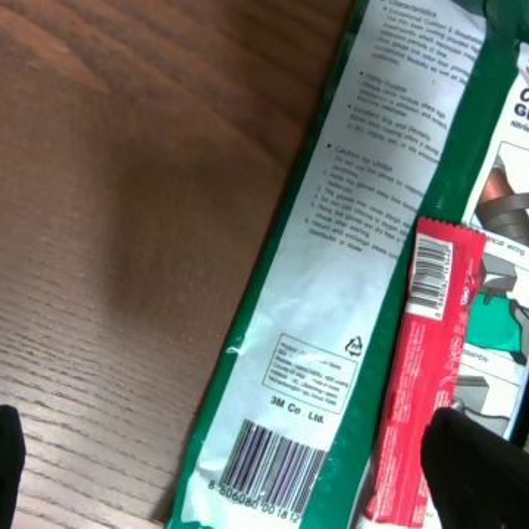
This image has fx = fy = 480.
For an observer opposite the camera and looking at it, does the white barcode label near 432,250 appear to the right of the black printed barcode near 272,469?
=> No
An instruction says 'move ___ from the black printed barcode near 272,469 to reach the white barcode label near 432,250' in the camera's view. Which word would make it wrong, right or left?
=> Left
